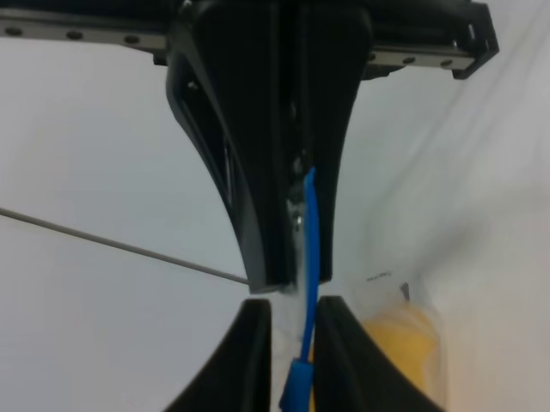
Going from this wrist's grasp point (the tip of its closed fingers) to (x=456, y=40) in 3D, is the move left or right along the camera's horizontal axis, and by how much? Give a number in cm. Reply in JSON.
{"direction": "right", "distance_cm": 5.9}

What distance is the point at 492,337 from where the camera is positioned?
260mm

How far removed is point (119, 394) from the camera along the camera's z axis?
1.478 feet

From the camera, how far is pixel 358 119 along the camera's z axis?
44.2 cm

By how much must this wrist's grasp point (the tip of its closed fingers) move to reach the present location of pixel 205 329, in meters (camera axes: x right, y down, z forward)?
(-0.074, 0.084, 0.372)

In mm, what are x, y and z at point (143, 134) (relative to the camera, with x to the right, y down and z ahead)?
(-137, -76, 528)

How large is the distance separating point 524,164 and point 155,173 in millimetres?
351

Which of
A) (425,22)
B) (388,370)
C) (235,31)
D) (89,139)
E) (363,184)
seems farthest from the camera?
(89,139)

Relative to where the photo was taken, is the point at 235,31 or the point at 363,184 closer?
the point at 235,31

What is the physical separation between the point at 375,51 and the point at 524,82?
167 millimetres

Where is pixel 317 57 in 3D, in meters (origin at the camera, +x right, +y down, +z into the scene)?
(0.010, -0.040, 0.138)

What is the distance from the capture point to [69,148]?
50.4cm

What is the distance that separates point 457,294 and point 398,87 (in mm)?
186

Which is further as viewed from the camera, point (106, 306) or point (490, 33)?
point (106, 306)

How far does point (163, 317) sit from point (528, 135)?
1.140ft

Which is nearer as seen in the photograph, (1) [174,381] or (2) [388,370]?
(2) [388,370]

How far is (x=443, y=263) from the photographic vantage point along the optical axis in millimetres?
304

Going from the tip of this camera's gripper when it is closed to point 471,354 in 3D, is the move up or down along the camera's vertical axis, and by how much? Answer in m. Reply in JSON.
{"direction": "down", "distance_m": 0.044}

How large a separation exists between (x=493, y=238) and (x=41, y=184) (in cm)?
39.9

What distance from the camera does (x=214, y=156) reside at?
0.532 ft

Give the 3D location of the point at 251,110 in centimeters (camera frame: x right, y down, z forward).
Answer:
(-0.7, -2.6, 13.5)

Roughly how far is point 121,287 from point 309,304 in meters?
0.405

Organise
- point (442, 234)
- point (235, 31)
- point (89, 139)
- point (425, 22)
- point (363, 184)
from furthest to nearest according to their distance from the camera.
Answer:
point (89, 139), point (363, 184), point (442, 234), point (425, 22), point (235, 31)

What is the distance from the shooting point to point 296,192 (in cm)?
13.5

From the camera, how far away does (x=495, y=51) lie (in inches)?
7.34

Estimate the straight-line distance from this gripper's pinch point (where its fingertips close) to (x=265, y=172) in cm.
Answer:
4.2

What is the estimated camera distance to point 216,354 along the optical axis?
0.309 ft
